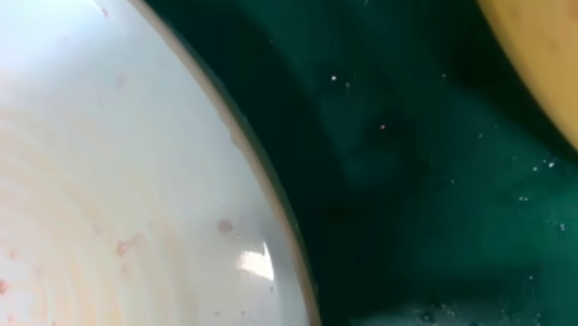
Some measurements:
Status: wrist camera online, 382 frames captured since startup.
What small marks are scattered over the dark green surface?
Specks

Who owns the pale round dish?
Can't tell from the photo

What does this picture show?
It shows a close view of part of a pale round dish with smears and spots on it, against a dark green surface with a curved yellow edge in one corner.

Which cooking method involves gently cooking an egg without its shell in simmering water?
Poaching

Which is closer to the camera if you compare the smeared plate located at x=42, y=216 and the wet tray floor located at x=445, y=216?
The wet tray floor

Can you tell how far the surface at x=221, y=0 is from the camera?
9.7 cm

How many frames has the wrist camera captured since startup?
The wrist camera has captured 382 frames since startup.

